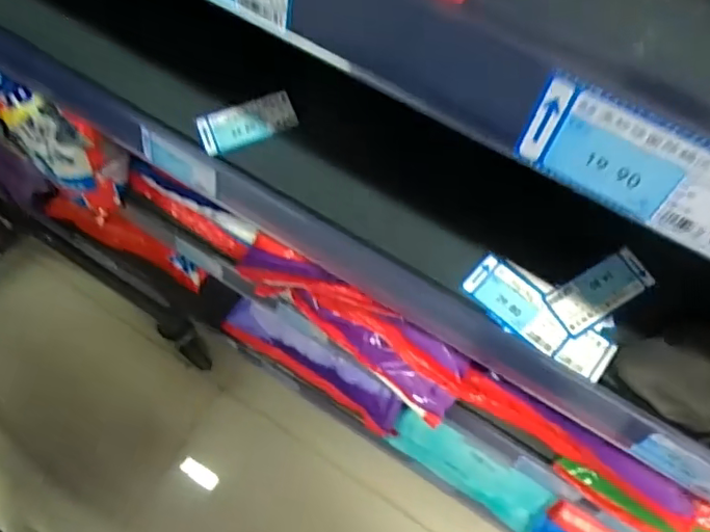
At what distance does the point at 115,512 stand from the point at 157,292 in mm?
467

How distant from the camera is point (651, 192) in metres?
0.219

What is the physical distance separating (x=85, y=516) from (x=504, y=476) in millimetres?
829

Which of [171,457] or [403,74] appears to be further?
[171,457]

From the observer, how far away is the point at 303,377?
41.29 inches

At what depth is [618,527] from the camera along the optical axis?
71.7cm

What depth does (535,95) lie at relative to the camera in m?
0.218

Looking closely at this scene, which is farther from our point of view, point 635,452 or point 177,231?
point 177,231

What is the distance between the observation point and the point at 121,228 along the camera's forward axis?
1158 millimetres

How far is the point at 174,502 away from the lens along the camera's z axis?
1282 mm

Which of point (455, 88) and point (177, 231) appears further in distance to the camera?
point (177, 231)

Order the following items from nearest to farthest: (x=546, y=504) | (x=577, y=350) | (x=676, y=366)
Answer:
(x=676, y=366) → (x=577, y=350) → (x=546, y=504)

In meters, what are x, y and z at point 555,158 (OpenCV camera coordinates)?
(0.076, -0.041, 0.230)

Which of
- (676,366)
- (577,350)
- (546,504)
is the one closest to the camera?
(676,366)

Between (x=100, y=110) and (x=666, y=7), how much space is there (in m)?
0.483

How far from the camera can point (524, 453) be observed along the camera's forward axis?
2.389ft

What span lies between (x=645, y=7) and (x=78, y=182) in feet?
2.433

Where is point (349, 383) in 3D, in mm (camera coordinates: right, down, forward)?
(-8, 192, 988)

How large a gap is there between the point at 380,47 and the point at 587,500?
64.9cm

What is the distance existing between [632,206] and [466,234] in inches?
10.15

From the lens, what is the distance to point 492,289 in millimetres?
461

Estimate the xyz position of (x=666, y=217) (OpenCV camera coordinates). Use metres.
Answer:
(0.113, -0.017, 0.220)

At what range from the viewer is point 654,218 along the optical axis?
0.732 feet
